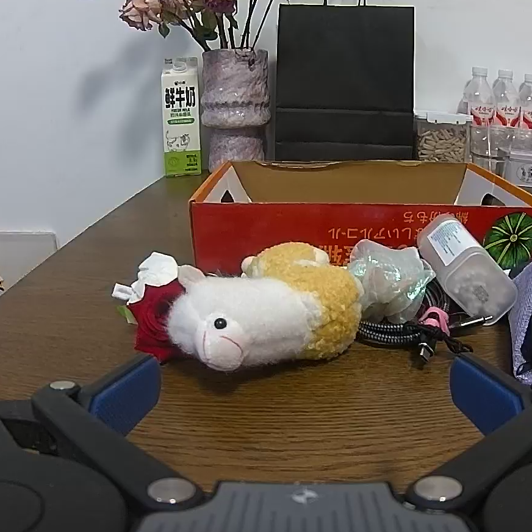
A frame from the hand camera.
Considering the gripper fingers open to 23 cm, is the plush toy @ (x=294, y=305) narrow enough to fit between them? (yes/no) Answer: yes
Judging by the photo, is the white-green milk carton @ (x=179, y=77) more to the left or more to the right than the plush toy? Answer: left
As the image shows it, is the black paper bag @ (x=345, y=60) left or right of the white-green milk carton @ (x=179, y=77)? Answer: right
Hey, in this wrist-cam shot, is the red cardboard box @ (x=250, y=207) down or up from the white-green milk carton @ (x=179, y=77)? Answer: down
